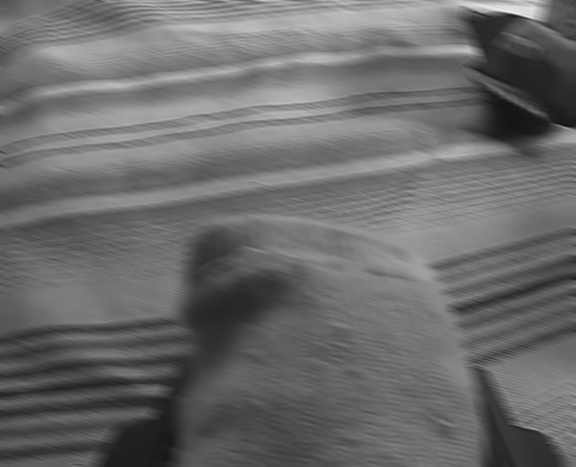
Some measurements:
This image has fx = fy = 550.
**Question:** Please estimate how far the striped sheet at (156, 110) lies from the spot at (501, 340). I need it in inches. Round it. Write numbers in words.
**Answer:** five inches

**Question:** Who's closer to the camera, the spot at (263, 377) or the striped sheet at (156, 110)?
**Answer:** the spot at (263, 377)

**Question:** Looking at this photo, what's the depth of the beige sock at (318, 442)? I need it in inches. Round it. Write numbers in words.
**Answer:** three inches

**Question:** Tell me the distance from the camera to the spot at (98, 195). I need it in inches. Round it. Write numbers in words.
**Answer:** seven inches

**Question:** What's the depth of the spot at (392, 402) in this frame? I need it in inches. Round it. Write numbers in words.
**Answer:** three inches

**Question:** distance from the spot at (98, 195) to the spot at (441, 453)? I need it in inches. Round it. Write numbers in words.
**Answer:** five inches

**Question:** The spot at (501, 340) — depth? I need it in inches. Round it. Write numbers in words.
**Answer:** five inches

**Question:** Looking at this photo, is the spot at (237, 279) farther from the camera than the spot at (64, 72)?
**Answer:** no

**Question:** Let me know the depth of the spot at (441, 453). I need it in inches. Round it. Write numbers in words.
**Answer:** three inches

